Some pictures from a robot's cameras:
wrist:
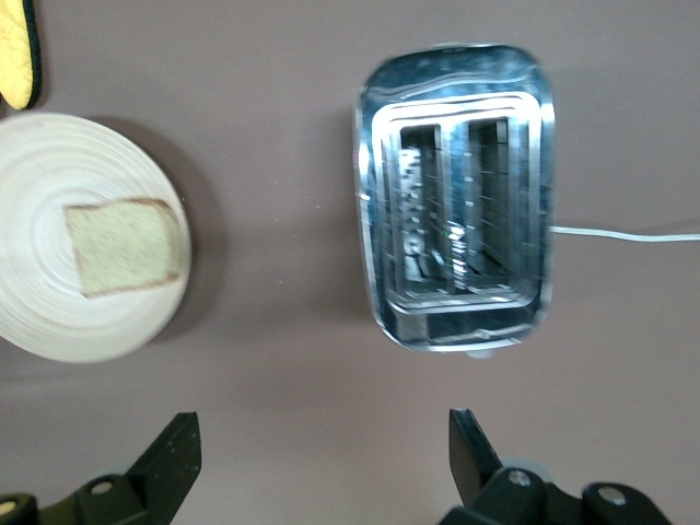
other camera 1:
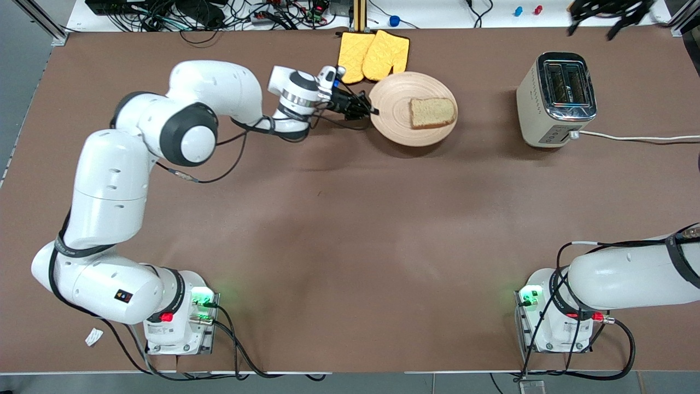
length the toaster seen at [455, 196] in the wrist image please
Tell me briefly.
Probably 24.4 cm.
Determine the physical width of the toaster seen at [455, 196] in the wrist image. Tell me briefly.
It measures about 15.4 cm.
